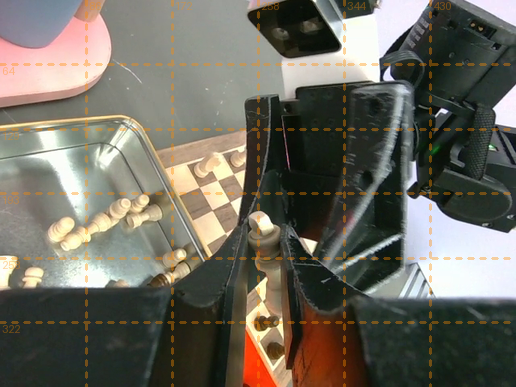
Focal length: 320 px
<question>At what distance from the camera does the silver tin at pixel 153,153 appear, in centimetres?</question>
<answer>30</answer>
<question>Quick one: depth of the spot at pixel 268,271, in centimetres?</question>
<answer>14</answer>
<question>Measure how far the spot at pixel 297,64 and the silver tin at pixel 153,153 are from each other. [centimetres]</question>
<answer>17</answer>
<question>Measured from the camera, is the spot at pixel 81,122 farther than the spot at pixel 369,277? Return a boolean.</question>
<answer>true</answer>
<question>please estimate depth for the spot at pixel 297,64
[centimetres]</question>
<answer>18</answer>
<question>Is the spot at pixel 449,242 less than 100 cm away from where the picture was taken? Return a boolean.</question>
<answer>true</answer>
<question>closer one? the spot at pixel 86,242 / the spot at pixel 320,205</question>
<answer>spot at pixel 320,205</answer>
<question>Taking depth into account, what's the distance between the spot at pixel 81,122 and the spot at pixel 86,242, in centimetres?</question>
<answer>10</answer>
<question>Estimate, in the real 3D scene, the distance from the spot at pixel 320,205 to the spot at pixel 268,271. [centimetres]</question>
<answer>7</answer>
